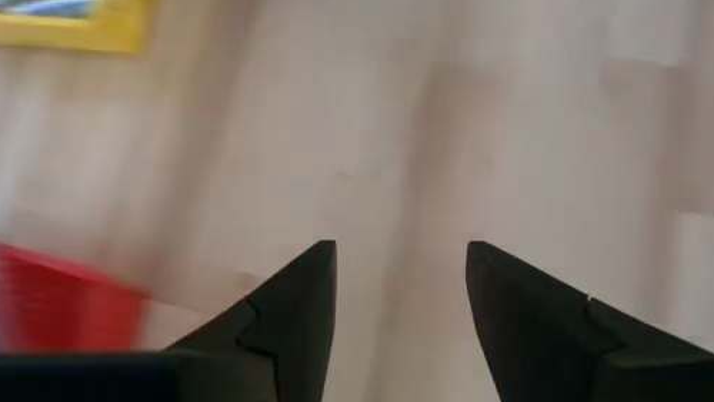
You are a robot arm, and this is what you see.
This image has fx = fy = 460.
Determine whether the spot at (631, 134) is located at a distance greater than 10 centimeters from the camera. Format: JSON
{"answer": true}
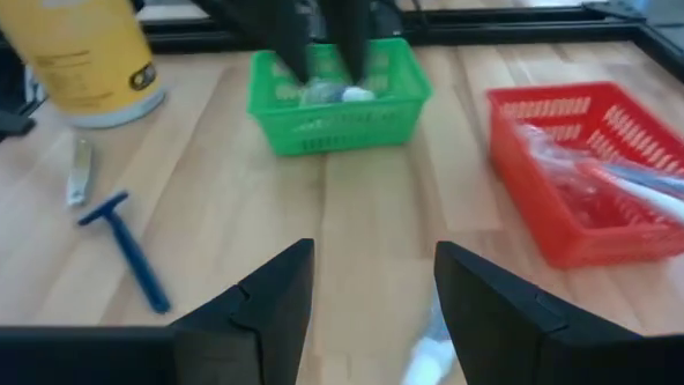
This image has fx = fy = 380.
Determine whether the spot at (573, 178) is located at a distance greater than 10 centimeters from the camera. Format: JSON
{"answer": true}
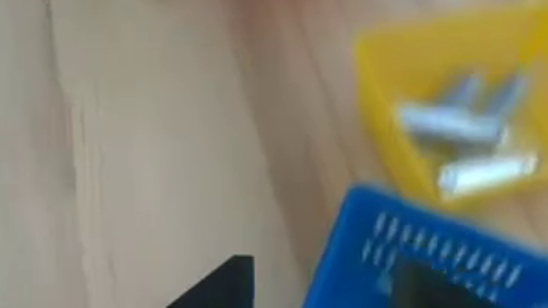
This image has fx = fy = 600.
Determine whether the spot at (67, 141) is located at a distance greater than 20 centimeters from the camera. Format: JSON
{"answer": true}
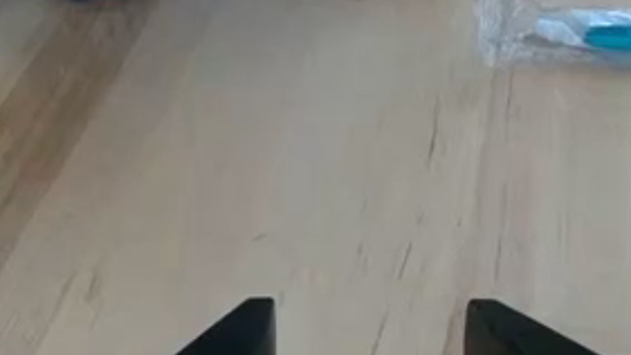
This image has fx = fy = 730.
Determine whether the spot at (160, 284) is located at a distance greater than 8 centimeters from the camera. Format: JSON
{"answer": true}
